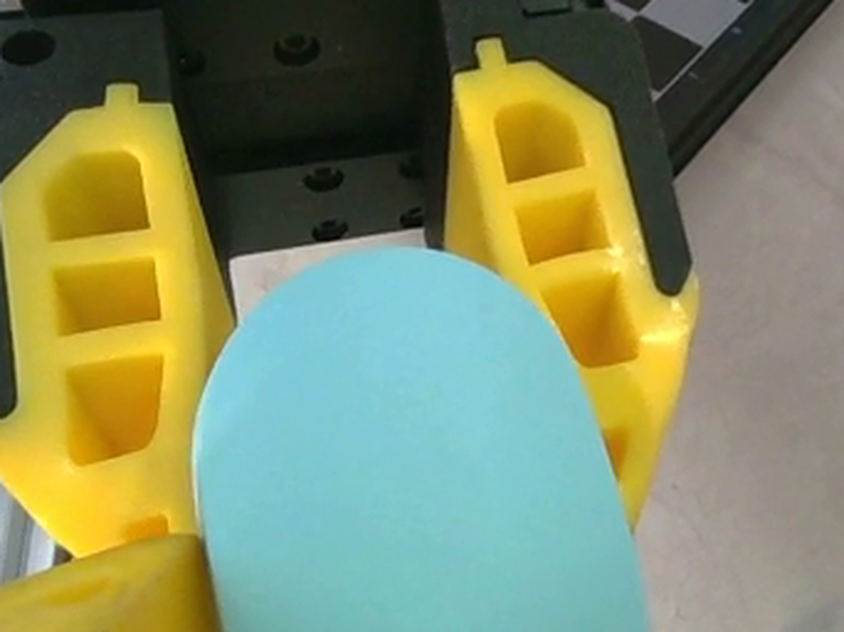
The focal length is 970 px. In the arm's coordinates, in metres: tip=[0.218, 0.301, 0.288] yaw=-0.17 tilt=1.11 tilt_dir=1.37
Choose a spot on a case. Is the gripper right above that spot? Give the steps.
Case: at (420, 546)
Going straight down, the gripper lands at: (583, 591)
Offset right in the picture ≈ -0.015 m
Offset up in the picture ≈ 0.001 m
Picture right, in the arm's axes = (cos(yaw), sin(yaw)) = (cos(-0.17), sin(-0.17)) = (0.986, -0.169)
Picture up, in the arm's axes = (-sin(yaw), cos(yaw)) = (0.169, 0.986)
Move = offset right * picture right + offset up * picture up = -0.015 * (0.986, -0.169) + 0.001 * (0.169, 0.986) = (-0.015, 0.004) m
New position = tip + move = (0.218, 0.301) + (-0.015, 0.004) = (0.203, 0.305) m
Distance to move = sqrt((-0.015)^2 + 0.004^2) = 0.016 m
Lined up (within 0.02 m)? 0.016 < 0.02, so yes
